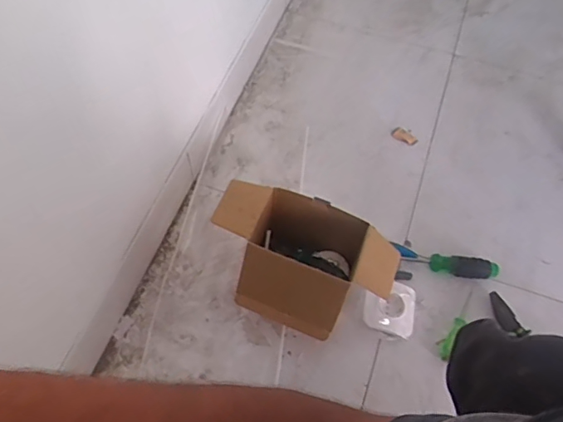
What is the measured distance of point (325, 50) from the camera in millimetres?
1065

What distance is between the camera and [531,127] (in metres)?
0.947

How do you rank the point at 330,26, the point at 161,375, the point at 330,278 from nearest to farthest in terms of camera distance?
the point at 330,278
the point at 161,375
the point at 330,26

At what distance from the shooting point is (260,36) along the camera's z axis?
3.416 feet

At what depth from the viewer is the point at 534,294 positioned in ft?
2.589

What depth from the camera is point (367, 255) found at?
0.644 meters

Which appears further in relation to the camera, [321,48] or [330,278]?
[321,48]

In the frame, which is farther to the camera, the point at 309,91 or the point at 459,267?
the point at 309,91

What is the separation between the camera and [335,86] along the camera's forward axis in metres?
1.006

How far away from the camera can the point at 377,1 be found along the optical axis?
1.185m

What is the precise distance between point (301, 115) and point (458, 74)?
1.145 ft

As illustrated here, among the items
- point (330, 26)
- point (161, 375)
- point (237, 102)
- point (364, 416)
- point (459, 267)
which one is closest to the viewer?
point (364, 416)

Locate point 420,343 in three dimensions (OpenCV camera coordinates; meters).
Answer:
(0.212, 0.202, 0.749)

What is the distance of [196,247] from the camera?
0.827 meters

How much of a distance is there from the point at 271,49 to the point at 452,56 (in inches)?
15.49

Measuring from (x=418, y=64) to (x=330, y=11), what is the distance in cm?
25.6

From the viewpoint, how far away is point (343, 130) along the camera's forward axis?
0.943m

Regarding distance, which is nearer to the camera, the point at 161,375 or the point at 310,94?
the point at 161,375

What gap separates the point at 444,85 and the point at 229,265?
592mm

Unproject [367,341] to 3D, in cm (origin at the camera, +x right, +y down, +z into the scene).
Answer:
(13.0, 19.7, 74.0)

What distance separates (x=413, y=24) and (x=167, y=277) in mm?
776

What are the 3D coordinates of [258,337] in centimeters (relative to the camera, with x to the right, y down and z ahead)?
(-3.5, 19.5, 75.6)

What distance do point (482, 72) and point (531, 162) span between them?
0.706ft
